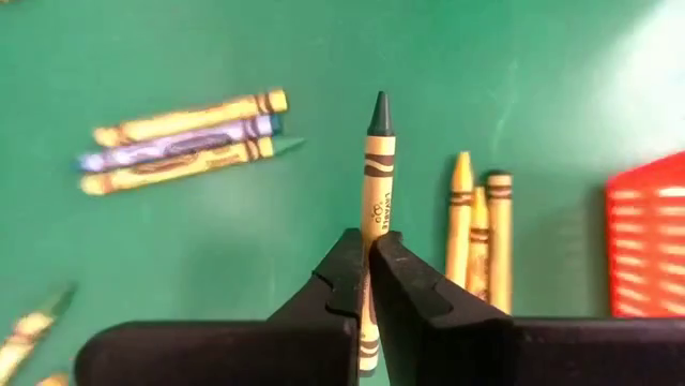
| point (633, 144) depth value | 0.168m. |
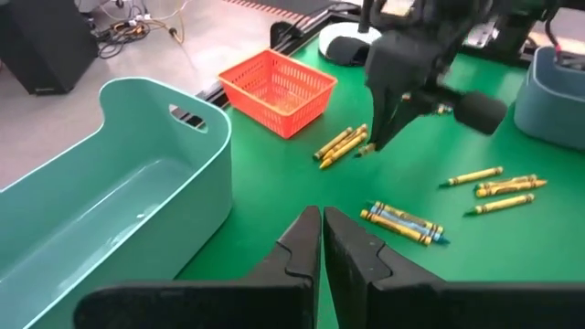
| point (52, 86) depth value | 1.959m. |
